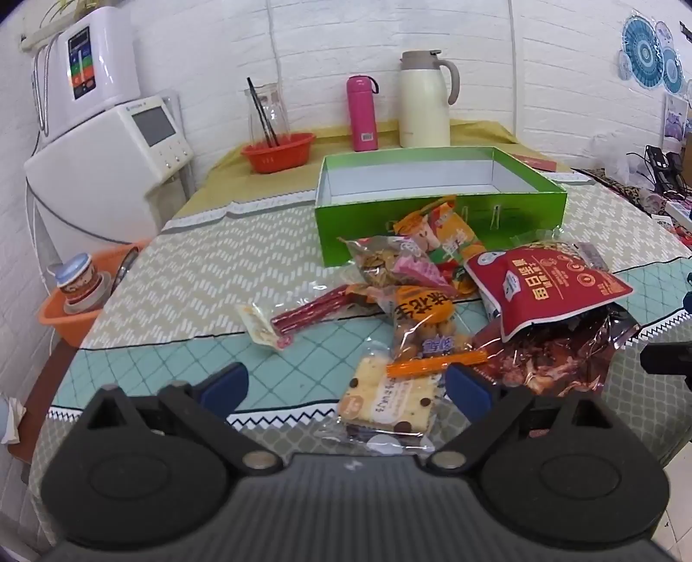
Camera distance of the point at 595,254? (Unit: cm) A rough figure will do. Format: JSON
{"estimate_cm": 30}
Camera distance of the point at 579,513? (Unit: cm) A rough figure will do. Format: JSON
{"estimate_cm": 4}
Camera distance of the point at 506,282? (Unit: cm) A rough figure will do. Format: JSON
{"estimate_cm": 23}
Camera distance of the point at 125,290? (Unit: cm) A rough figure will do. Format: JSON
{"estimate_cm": 36}
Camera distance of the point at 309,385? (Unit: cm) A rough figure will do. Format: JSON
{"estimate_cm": 22}
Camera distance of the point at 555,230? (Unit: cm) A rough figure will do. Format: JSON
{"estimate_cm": 32}
